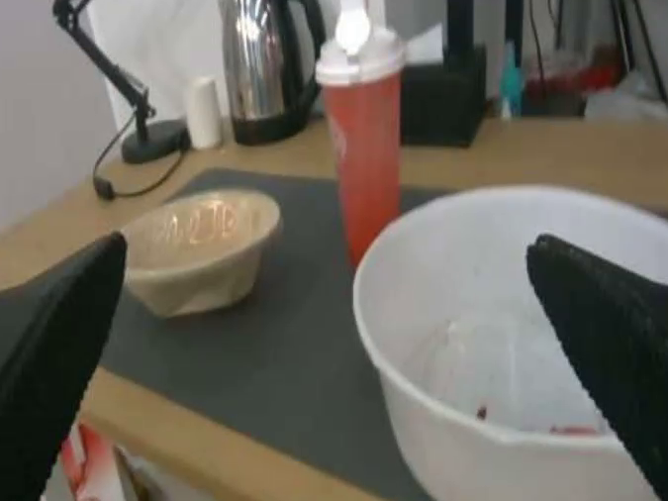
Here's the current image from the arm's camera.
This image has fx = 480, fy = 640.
Along the camera's viewing axis, point (622,7) is 2656 millimeters out.
Measured from the camera, the farther of point (585,285) and point (6,64) is point (6,64).
The distance from point (583,134) to point (622,7) is 2344 millimeters.
How much farther point (580,3) is than point (467,109) from the camera: 2055 millimeters.
The distance of point (467,109) from point (6,64) is about 1118 millimeters.
Of point (583,134) and point (463,431), the one with the larger depth is point (583,134).
The distance of point (463,431) from point (585,285) is about 172 millimeters.
